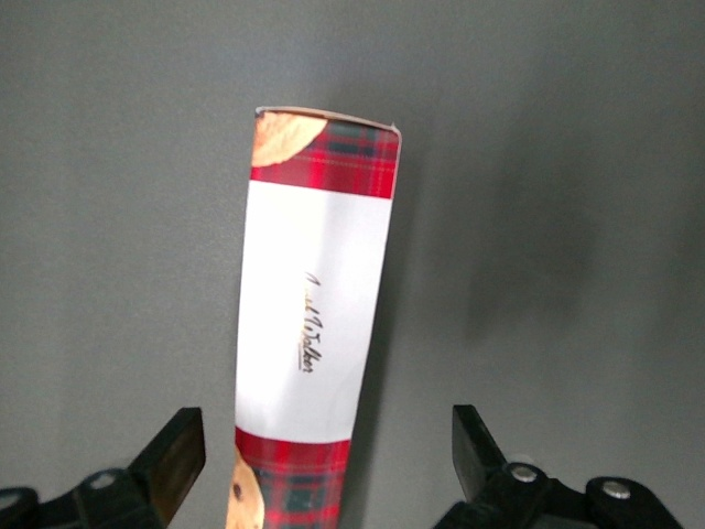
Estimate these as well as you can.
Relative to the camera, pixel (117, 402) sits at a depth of 22.6 centimetres.
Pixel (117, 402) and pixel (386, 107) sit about 20.6 centimetres from each other.
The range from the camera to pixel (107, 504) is 9.4 centimetres.
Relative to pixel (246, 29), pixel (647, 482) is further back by 4.1 centimetres.
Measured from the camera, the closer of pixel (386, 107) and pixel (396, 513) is pixel (386, 107).
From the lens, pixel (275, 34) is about 19.2 centimetres away.
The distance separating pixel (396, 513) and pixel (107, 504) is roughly 18.3 centimetres.
